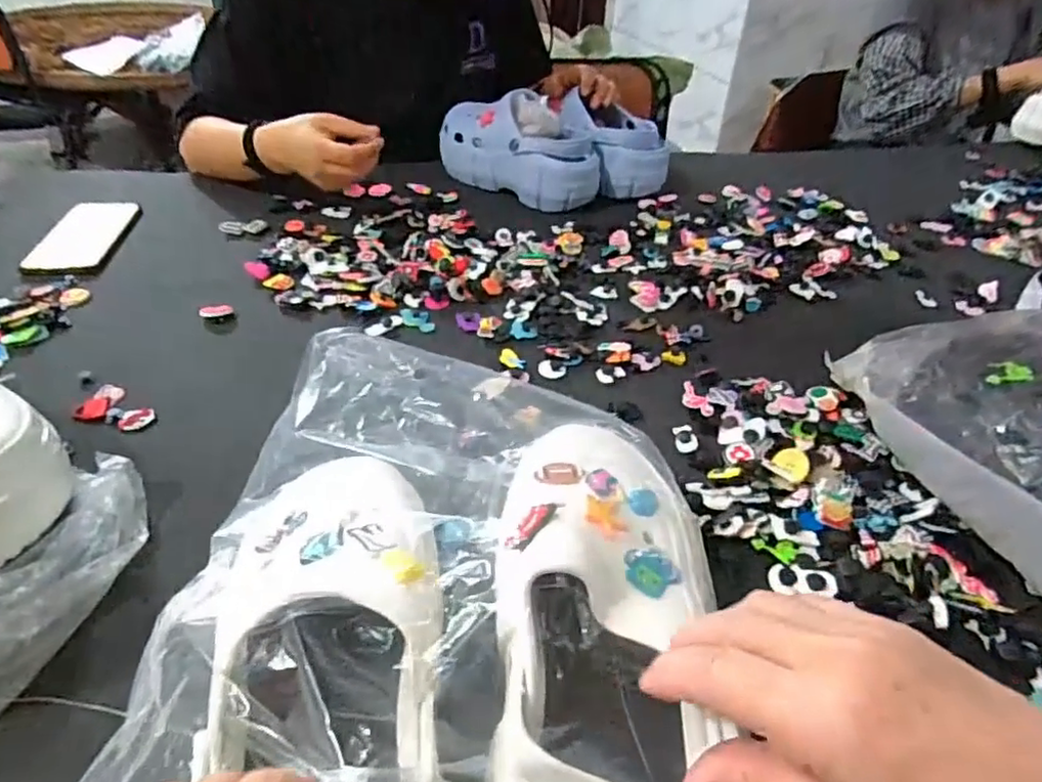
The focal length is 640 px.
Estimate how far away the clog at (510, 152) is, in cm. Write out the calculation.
Edges: (443, 119), (600, 176)
Physical span parallel to the image plane ≈ 22.5 cm
Span in the image = √((600 - 443)² + (176 - 119)²) = 167 px
Depth = focal length · physical span / span in the image = 640 · 22.5 / 167 = 86.2 cm
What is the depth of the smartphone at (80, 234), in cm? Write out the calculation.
Edges: (19, 269), (139, 206)
Physical span parallel to the image plane ≈ 15.2 cm
Span in the image = √((139 - 19)² + (269 - 206)²) = 136 px
Depth = focal length · physical span / span in the image = 640 · 15.2 / 136 = 71.5 cm
